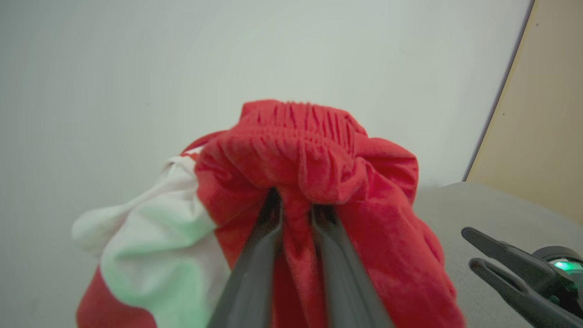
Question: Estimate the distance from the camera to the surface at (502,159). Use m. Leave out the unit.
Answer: 0.98

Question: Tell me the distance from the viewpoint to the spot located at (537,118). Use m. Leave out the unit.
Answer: 0.85

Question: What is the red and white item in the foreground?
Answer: A piece of fabric, apparently a garment

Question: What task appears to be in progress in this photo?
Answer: A robot appears to be handling a piece of clothing.

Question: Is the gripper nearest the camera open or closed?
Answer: It is closed on the item it is holding.

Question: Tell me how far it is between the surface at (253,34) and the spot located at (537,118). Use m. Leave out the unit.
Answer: 1.16

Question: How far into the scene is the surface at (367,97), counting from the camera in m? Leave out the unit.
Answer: 0.72

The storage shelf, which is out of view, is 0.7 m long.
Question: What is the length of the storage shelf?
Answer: 0.7 m

